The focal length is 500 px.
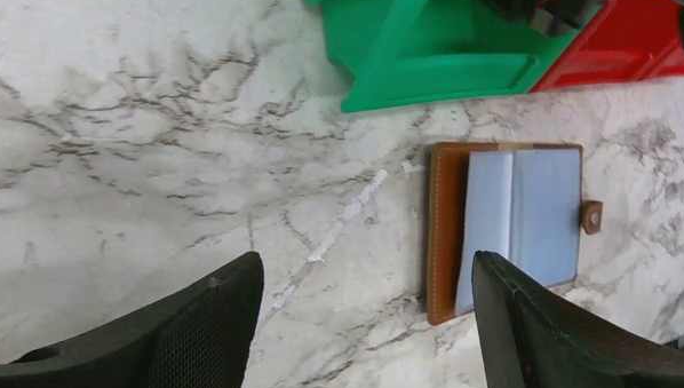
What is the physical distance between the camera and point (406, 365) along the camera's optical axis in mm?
287

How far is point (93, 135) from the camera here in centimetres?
19.4

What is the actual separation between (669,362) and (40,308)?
0.662 feet

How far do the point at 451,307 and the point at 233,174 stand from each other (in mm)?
145

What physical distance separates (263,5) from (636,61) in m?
0.237

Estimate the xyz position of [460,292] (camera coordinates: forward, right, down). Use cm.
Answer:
(27.8, 6.8, 5.6)

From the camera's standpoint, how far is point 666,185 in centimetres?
43.6

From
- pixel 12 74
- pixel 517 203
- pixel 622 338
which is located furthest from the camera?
pixel 517 203

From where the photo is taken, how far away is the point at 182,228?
0.215 metres

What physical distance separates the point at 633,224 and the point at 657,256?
0.062 m

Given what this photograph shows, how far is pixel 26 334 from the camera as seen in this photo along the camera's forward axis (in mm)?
190

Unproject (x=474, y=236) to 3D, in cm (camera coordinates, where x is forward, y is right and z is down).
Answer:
(28.8, 7.9, 2.5)

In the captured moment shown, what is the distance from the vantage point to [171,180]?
21.0 centimetres

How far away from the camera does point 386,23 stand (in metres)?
0.186

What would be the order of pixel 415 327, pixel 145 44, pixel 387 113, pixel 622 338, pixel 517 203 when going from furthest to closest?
pixel 517 203 → pixel 415 327 → pixel 387 113 → pixel 145 44 → pixel 622 338

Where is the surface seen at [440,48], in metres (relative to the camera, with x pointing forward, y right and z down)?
(0.273, 0.056, -0.081)

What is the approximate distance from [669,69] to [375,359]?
0.952 feet

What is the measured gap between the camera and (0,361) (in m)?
0.187

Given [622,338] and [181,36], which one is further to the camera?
[181,36]

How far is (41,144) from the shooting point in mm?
187

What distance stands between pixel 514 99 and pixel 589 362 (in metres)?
0.275

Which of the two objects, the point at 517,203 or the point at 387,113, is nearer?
the point at 387,113

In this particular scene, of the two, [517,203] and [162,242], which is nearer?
[162,242]
